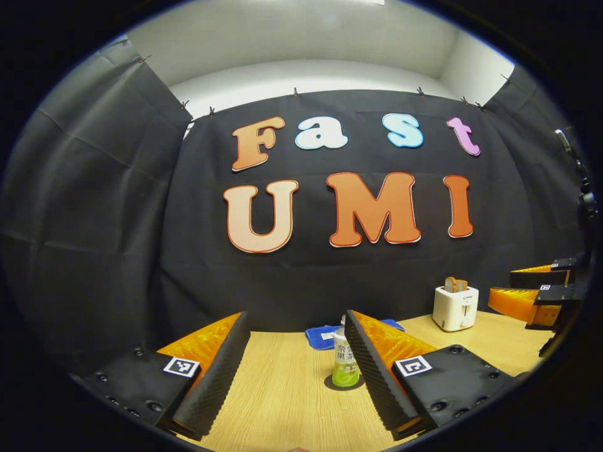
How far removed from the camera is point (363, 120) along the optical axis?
2.811 ft

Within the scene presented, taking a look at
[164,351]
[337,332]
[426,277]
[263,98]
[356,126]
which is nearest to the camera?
[164,351]

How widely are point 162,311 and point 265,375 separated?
0.547 meters

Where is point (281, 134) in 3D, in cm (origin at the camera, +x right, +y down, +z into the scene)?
(-9.5, -52.3, 90.5)

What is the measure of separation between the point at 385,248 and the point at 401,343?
65.2 centimetres

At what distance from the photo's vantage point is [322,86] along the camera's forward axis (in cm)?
107.3

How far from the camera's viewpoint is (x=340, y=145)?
823 millimetres

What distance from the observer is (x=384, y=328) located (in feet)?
0.360

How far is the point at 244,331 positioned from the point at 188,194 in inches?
33.32

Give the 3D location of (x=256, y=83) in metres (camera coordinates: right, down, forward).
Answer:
(-0.341, -1.281, 1.177)

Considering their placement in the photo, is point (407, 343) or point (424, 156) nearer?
point (407, 343)

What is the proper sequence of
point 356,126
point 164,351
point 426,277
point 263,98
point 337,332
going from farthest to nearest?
point 263,98, point 356,126, point 426,277, point 337,332, point 164,351

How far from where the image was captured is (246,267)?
2.345 feet

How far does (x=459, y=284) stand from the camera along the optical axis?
1.757ft

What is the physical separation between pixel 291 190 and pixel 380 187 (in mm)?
348

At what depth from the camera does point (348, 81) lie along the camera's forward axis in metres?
1.053

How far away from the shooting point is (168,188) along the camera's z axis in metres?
0.794

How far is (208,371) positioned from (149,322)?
2.466 feet

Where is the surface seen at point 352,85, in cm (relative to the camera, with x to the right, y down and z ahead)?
(36.6, -111.8, 103.7)

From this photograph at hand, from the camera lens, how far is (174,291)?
2.278 ft

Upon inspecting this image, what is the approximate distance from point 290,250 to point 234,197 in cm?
34.0

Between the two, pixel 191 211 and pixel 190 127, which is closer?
pixel 191 211

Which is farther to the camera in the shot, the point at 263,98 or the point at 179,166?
the point at 263,98
